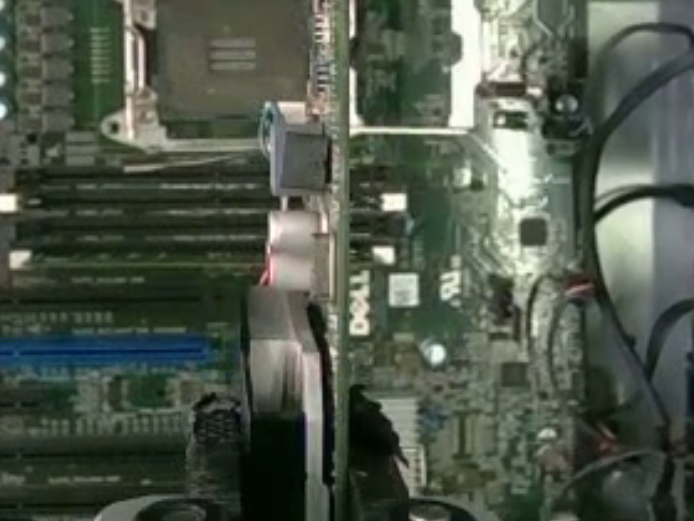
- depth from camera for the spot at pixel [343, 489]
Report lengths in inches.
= 5.3
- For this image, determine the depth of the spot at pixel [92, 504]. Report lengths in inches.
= 15.7
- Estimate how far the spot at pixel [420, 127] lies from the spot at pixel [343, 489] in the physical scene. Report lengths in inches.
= 10.7
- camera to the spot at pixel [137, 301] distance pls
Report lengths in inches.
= 15.2
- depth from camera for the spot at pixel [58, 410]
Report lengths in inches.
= 15.4
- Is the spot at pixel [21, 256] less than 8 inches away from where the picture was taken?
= No.
